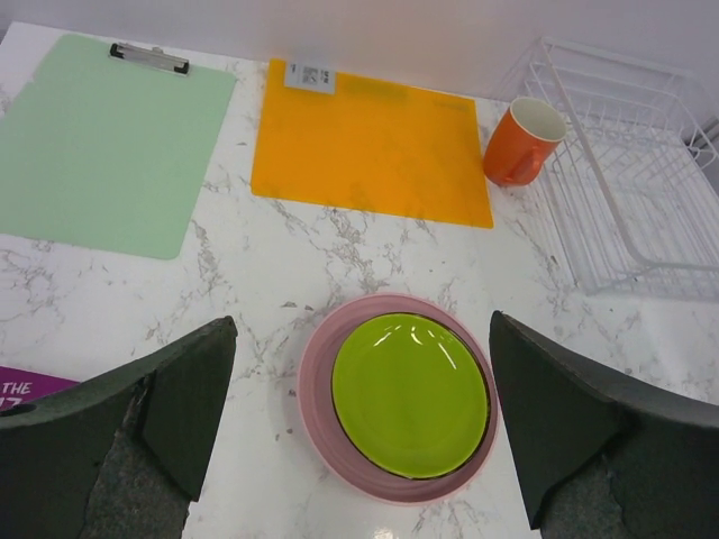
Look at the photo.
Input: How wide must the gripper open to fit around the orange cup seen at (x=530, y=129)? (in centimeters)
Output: I'd estimate 8 centimeters.
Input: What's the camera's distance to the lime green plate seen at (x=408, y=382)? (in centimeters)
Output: I'd say 42 centimeters.
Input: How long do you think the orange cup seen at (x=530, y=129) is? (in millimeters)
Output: Approximately 121 millimeters.
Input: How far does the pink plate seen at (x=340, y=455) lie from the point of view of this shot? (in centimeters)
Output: Maybe 37 centimeters.
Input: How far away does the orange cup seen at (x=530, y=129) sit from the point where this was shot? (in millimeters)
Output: Around 594 millimeters.
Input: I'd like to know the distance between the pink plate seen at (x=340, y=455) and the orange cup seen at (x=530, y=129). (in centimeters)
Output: Best guess: 48 centimeters.
